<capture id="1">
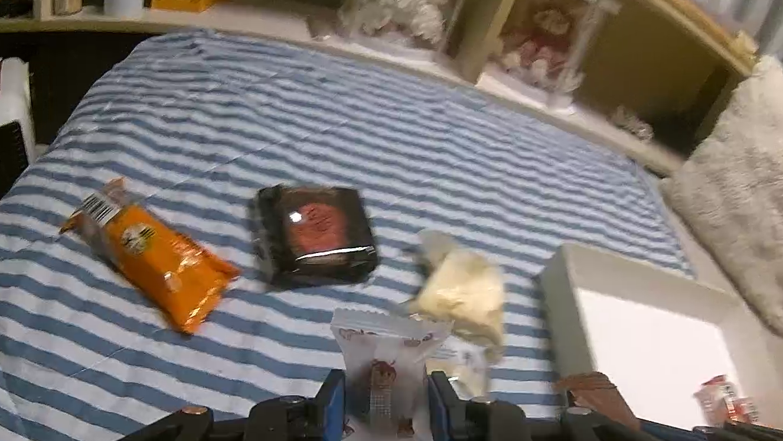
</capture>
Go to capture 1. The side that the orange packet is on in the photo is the left.
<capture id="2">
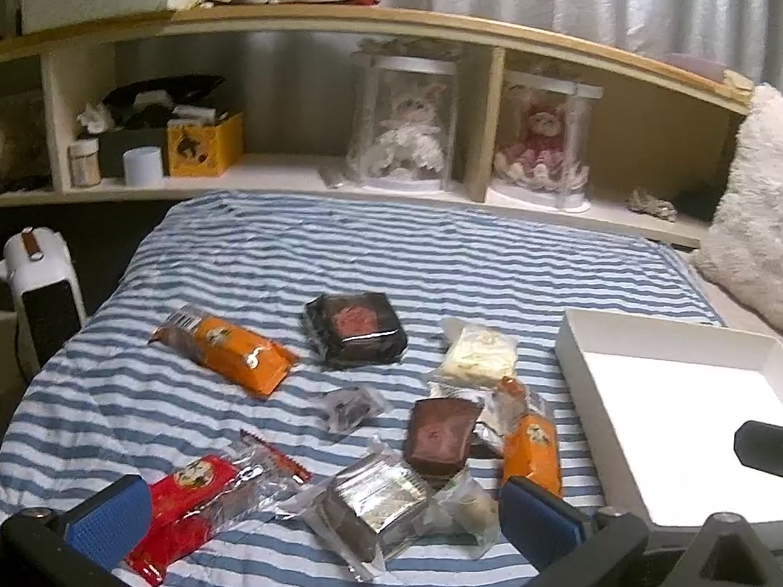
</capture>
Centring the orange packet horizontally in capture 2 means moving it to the right.
